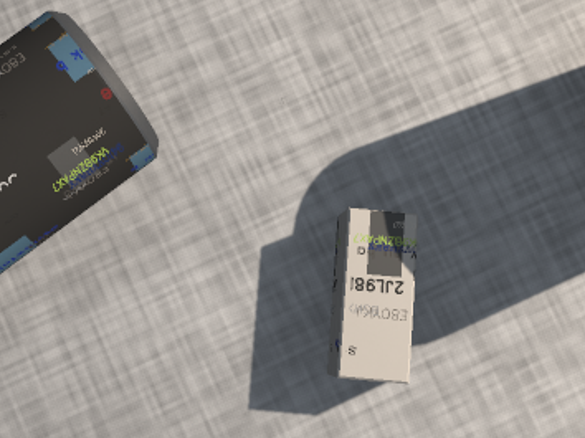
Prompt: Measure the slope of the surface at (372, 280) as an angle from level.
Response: 0°

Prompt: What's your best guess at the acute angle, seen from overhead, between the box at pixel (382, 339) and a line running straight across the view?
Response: 86°

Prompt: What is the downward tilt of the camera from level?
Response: 81°

